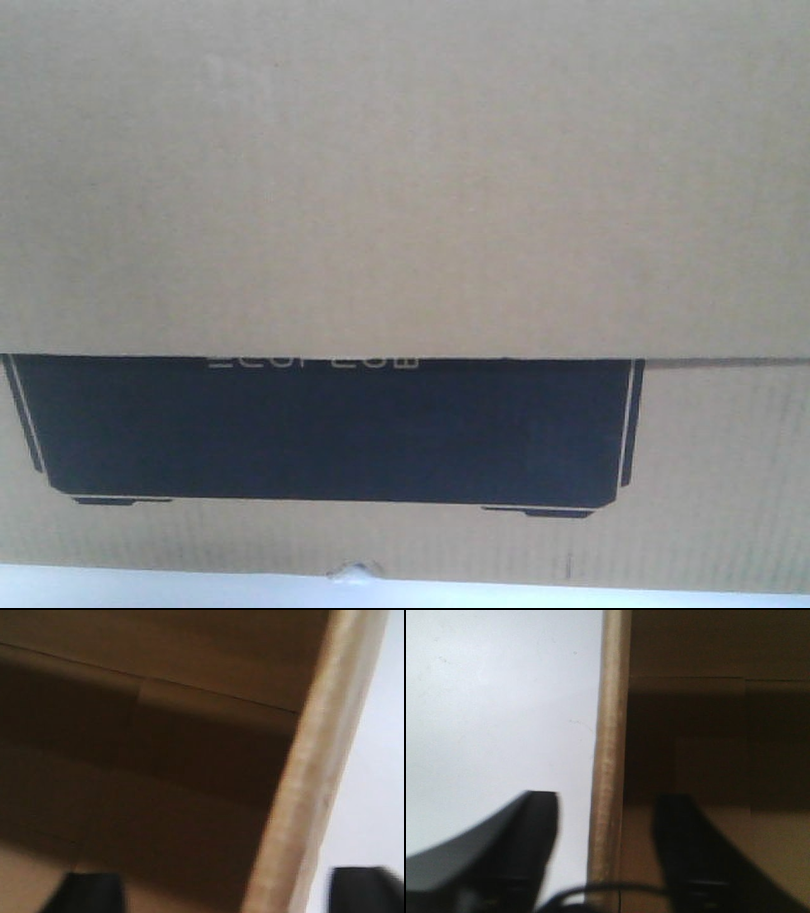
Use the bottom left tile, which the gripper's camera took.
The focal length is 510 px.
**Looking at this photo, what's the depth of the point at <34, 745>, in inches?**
It's about 15.1 in away.

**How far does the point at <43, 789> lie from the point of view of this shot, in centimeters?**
37.1 cm or so.

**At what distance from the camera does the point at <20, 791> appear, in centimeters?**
I'd estimate 37.4 cm.

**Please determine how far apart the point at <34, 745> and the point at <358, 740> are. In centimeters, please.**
It comes to 23.5 cm.

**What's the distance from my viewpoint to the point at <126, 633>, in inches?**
Estimated at 12.6 in.

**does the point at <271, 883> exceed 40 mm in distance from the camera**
Yes.

